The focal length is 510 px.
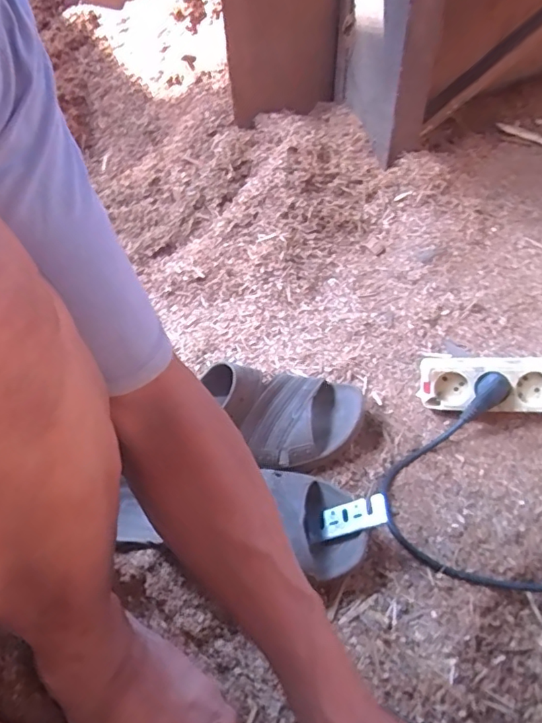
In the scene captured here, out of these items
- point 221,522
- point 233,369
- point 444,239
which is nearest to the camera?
point 221,522

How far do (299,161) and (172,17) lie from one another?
0.489 m

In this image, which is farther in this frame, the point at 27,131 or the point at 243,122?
the point at 243,122

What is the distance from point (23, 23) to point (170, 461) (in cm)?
23.5

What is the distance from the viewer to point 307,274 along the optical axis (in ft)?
2.472

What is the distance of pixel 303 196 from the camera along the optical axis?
78.4 centimetres

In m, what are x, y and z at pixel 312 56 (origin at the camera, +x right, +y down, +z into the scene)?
(0.073, -0.530, 0.870)

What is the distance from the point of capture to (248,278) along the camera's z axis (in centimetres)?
77.2

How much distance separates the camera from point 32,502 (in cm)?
21.6

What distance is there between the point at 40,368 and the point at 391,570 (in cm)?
40.9

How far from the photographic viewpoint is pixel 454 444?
0.569 m

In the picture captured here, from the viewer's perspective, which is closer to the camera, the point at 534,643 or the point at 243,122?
the point at 534,643

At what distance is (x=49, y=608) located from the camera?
0.977ft

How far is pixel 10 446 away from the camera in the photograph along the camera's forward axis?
181 mm

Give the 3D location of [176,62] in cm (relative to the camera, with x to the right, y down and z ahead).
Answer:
(-18.5, -59.2, 100.6)

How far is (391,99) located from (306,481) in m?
0.597

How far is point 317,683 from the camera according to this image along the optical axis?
0.987 feet

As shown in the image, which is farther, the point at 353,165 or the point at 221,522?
the point at 353,165

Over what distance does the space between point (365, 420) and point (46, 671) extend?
1.271 feet

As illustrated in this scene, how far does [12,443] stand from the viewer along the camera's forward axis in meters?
0.181

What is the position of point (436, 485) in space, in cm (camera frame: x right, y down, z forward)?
(17.8, 13.3, 54.0)

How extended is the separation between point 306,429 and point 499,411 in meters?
0.226

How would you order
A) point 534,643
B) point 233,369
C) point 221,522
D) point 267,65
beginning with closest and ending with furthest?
point 221,522 → point 534,643 → point 233,369 → point 267,65
